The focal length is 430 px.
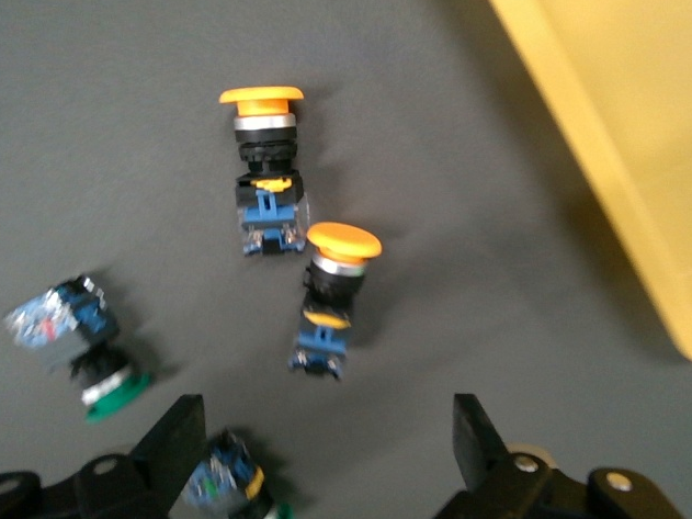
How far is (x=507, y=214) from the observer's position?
0.762 feet

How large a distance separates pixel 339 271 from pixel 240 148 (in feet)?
0.247

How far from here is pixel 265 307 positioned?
0.252 meters

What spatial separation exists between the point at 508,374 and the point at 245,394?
166 millimetres

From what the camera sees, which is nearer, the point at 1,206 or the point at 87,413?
the point at 1,206

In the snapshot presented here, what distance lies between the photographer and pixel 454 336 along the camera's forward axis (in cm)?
25.6

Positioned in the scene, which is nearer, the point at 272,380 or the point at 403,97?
the point at 403,97

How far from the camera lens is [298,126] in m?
0.221

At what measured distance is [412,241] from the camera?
0.239 m

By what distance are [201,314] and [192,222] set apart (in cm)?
5.6

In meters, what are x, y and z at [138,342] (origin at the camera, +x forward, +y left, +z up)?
(0.260, 0.127, -0.051)

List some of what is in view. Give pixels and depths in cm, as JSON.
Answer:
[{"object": "yellow buttons", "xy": [267, 171], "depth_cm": 19.7}]

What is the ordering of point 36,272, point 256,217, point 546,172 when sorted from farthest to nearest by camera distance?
point 36,272
point 546,172
point 256,217

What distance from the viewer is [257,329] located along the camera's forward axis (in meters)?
0.257

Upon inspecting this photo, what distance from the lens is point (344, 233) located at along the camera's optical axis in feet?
0.726

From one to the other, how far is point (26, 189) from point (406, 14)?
0.727 feet

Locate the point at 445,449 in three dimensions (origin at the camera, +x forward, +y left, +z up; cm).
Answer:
(28.1, -6.7, -12.7)

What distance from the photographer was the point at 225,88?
21.6 cm
